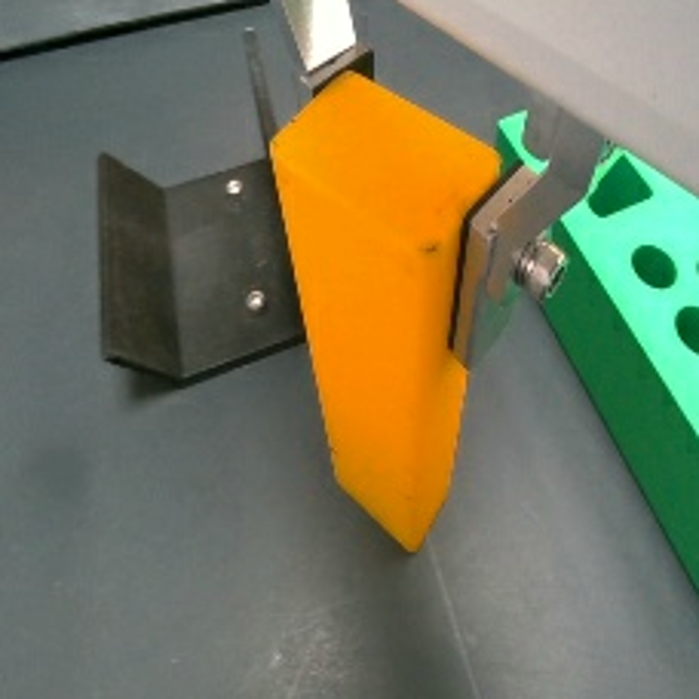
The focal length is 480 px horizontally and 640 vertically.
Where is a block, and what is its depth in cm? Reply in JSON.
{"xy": [378, 191], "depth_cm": 12.1}
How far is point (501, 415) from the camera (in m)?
0.254
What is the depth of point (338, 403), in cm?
19.5
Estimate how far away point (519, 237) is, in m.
0.115
